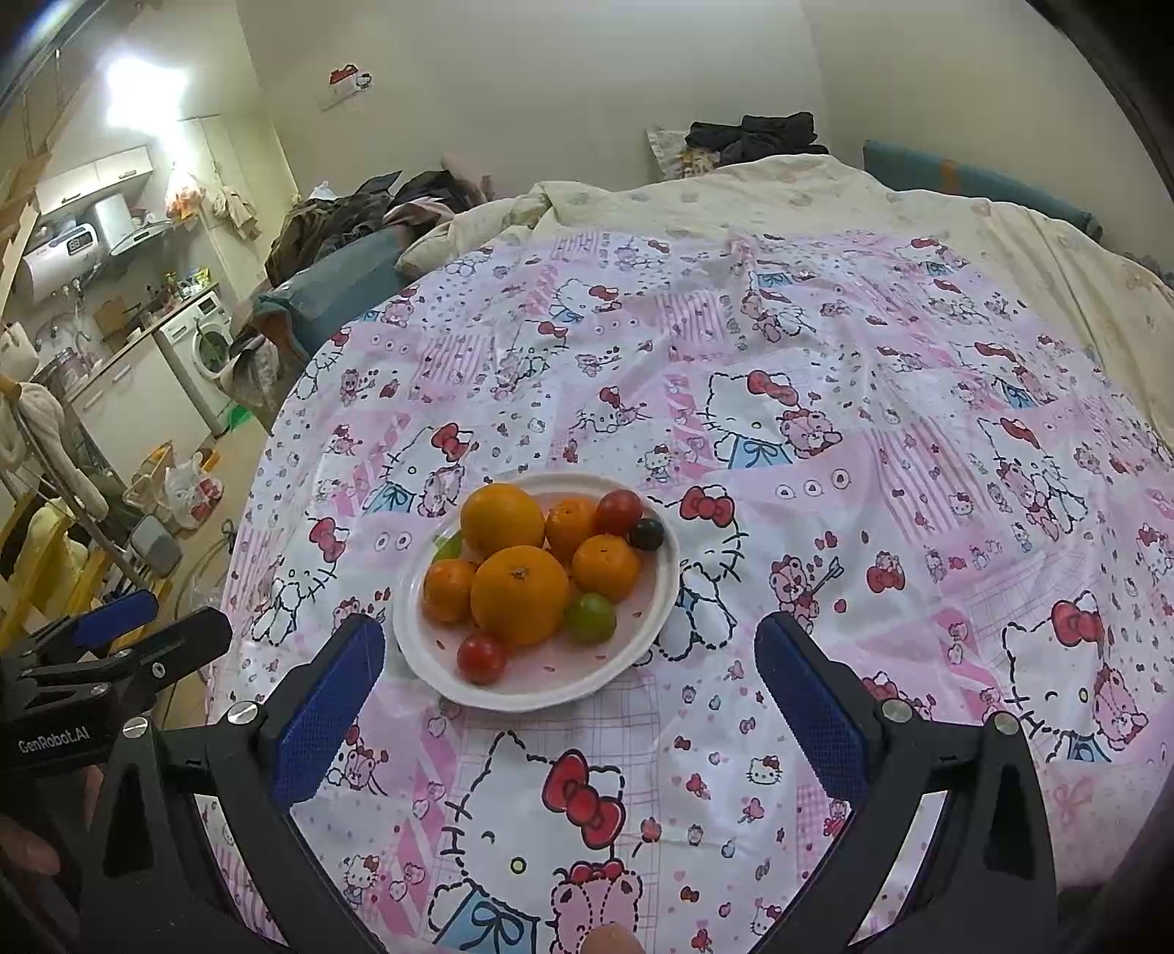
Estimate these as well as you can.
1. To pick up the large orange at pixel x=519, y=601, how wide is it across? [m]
0.057 m
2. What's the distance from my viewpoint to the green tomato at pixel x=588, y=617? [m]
0.263 m
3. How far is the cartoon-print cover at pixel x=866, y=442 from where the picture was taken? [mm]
295 mm
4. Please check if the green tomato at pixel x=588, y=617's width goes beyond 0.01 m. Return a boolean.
True
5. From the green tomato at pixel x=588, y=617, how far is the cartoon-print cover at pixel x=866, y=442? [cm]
24.7 cm
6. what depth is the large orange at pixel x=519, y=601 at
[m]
0.256 m
